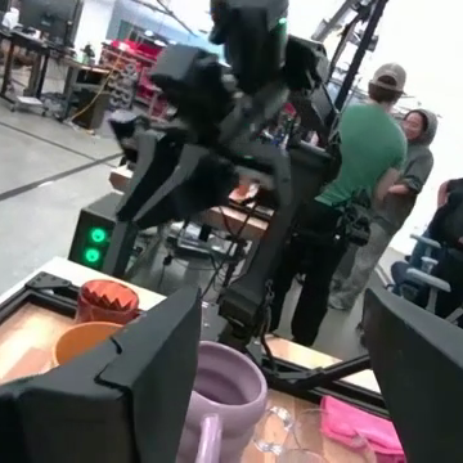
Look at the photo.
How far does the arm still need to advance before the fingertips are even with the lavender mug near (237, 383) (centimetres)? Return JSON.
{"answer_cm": 18.8}
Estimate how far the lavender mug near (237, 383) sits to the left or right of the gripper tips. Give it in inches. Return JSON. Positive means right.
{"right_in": -0.9}
